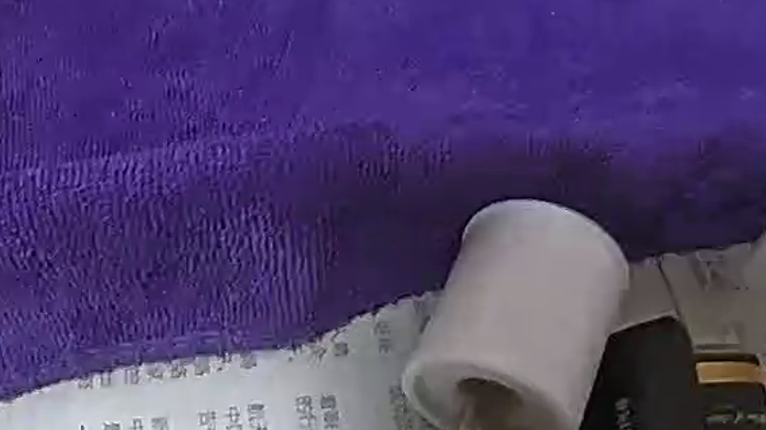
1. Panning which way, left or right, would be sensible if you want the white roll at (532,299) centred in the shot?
right
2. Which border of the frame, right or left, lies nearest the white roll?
right
